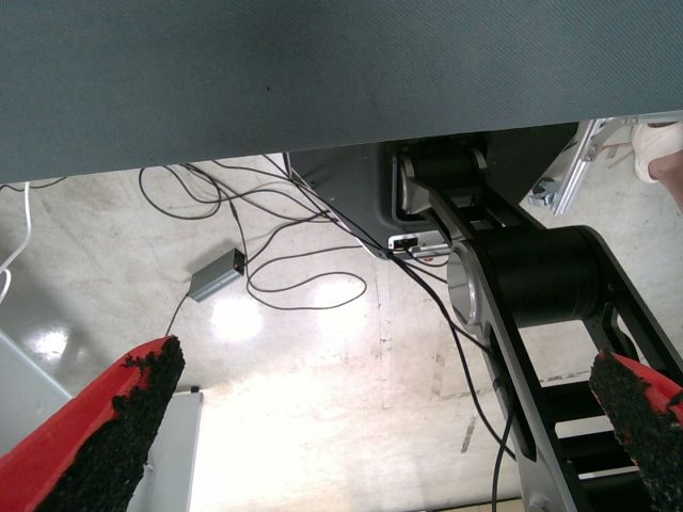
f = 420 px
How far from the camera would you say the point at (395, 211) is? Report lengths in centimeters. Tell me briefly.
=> Measured from the camera, the point at (395, 211) is 89.7 cm away.
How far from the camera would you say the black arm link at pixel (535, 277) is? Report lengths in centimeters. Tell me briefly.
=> Measured from the camera, the black arm link at pixel (535, 277) is 46.7 cm away.
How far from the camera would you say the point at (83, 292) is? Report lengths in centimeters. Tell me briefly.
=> Measured from the camera, the point at (83, 292) is 145.9 cm away.
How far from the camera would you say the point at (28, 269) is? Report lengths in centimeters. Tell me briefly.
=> Measured from the camera, the point at (28, 269) is 137.1 cm away.
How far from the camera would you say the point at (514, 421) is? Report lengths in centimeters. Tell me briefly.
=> Measured from the camera, the point at (514, 421) is 40.2 cm away.
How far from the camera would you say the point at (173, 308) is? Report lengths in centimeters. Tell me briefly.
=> Measured from the camera, the point at (173, 308) is 156.1 cm away.
